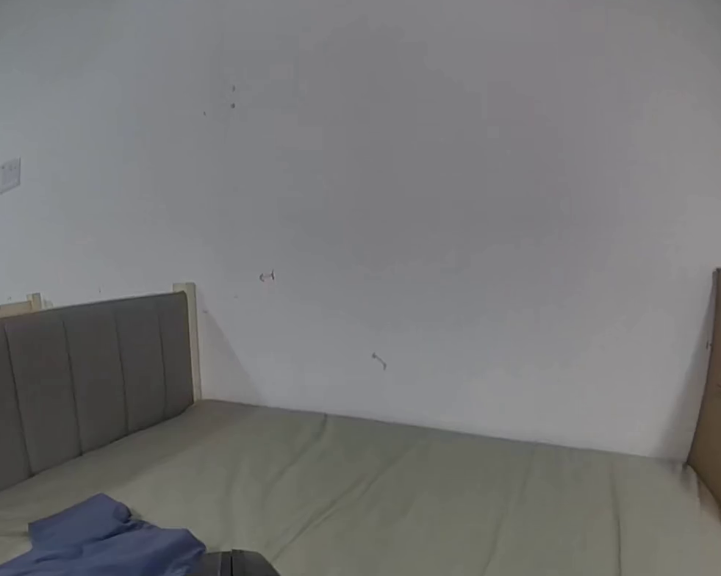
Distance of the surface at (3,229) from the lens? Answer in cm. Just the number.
152.4

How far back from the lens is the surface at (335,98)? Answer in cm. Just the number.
113.2

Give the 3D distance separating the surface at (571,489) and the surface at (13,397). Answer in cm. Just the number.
116.5

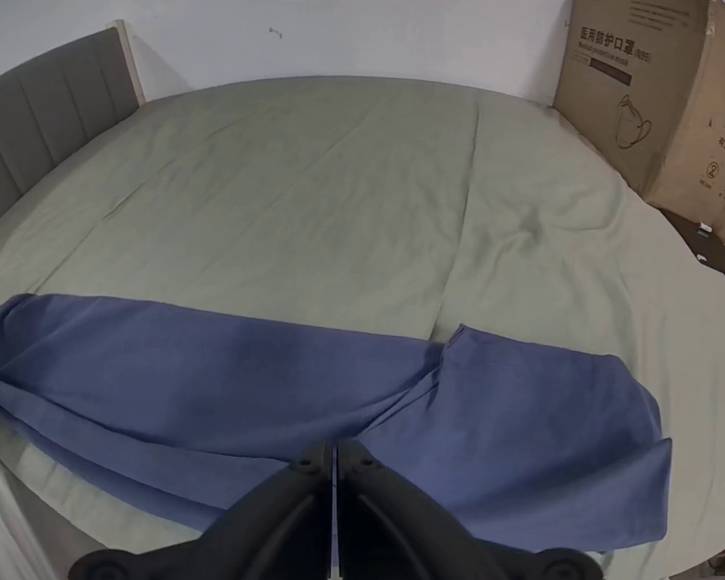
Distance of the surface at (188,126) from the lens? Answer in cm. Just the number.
62.2

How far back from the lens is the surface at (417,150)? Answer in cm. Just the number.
49.3

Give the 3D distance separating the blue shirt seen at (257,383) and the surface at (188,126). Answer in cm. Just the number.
68.6

